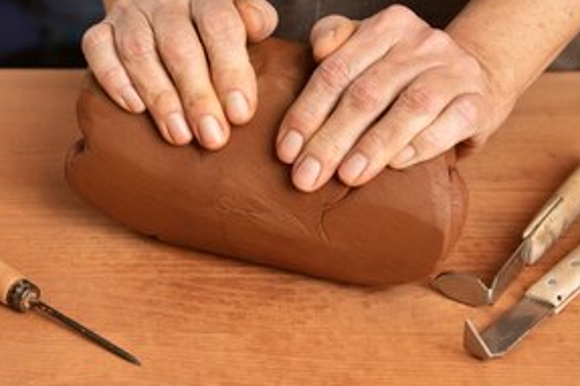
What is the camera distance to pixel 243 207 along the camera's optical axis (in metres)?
0.88

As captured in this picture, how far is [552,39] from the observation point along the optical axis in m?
1.06

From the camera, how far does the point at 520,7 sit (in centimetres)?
105

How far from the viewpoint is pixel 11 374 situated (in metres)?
0.80

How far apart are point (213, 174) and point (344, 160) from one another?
0.33 feet

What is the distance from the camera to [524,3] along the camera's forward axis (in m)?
1.05

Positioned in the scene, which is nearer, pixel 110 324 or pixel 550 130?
pixel 110 324

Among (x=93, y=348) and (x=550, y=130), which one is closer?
(x=93, y=348)

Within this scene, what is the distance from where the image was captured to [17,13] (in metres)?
2.80

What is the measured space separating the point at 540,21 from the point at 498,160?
129 mm

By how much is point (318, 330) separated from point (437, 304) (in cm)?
10

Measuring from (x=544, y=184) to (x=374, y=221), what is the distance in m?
0.24

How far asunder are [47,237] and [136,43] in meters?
0.18

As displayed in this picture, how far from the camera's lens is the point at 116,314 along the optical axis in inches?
33.9

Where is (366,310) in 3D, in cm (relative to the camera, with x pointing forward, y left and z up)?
(89, -6, -9)

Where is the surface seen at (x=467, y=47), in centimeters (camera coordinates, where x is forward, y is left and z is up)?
(101, -15, 13)

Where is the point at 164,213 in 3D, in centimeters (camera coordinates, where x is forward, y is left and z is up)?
(90, 10, -2)

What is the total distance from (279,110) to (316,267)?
0.41 feet

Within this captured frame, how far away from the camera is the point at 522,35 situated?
3.40 feet

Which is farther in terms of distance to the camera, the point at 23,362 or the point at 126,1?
the point at 126,1

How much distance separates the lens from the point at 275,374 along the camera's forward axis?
0.81 meters
